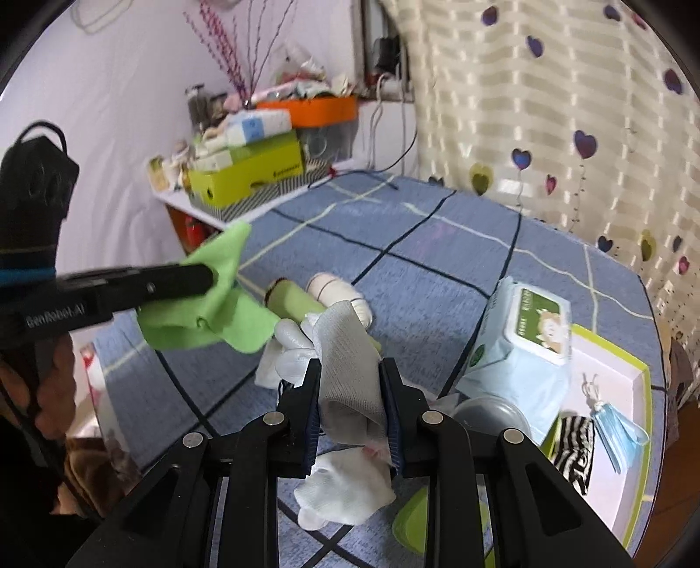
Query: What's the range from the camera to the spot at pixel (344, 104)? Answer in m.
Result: Its depth is about 0.607 meters.
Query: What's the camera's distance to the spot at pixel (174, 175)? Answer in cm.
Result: 76.9 centimeters.
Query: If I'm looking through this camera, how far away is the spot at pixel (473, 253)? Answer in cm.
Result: Roughly 38.1 centimeters from the viewpoint.
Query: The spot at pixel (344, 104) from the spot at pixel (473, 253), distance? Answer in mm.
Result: I get 558 millimeters.
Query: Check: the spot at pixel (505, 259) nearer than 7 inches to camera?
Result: No
